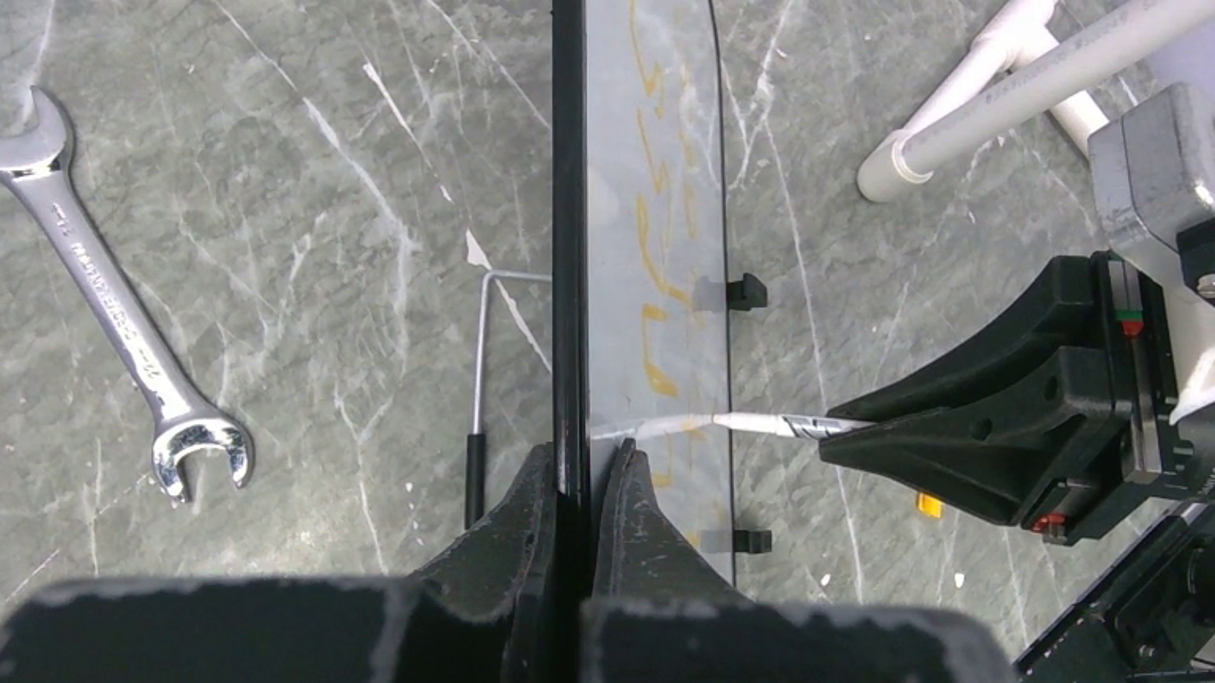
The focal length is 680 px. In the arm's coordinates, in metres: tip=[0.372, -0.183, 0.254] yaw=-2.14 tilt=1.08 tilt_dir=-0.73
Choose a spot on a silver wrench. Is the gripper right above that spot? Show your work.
Silver wrench: at (26, 161)
Where the gripper would land: (486, 483)
Error right in the picture ≈ -0.229 m
Error up in the picture ≈ 0.149 m
Picture right, in the arm's axes = (cos(yaw), sin(yaw)) = (cos(-2.14), sin(-2.14)) = (-0.539, -0.842)
Picture up, in the arm's axes = (-sin(yaw), cos(yaw)) = (0.842, -0.539)
Move = error right × picture right + error up × picture up = -0.229 × (-0.539, -0.842) + 0.149 × (0.842, -0.539) = (0.249, 0.113) m
Target = tip + move = (0.372, -0.183) + (0.249, 0.113) = (0.621, -0.070) m
Distance to move = √(0.249² + 0.113²) = 0.273 m
Lined up (within 0.02 m)? 0.273 ≥ 0.02, so no
